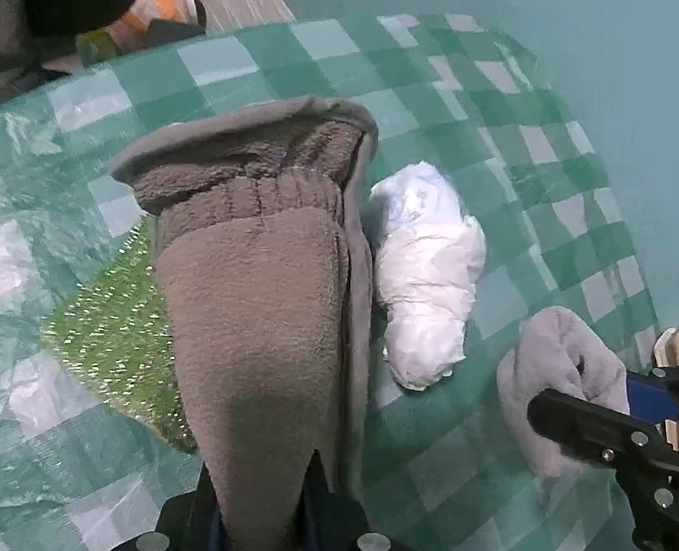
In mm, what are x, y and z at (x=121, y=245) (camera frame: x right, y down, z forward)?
(-89, -15, 162)

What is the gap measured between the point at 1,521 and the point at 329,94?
0.855ft

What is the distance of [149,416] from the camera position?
0.13 meters

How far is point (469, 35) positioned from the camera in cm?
29.8

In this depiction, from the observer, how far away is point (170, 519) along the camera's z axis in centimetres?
7.4

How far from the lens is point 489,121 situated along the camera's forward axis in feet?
0.90

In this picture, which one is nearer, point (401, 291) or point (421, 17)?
point (401, 291)

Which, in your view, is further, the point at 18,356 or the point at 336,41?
the point at 336,41

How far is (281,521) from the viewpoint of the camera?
8.1 centimetres

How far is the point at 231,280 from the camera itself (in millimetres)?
96

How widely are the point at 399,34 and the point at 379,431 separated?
25.1 centimetres

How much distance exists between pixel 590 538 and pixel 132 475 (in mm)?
301

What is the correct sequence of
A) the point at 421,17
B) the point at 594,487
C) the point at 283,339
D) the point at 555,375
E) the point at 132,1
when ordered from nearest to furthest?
the point at 283,339, the point at 555,375, the point at 594,487, the point at 421,17, the point at 132,1

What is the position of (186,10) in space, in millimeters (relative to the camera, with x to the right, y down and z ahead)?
(-226, -461, 597)

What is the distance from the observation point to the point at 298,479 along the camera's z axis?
0.282 feet

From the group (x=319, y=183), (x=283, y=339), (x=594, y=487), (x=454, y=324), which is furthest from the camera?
(x=594, y=487)

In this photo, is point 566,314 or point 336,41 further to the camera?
point 336,41

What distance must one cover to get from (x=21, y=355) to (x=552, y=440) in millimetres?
212

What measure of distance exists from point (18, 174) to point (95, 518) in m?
0.15

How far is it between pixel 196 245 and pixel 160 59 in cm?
15.4

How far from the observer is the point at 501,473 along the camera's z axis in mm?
208

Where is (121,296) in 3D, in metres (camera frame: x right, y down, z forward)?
(-0.079, 0.006, 0.144)

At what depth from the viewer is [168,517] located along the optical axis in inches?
2.97
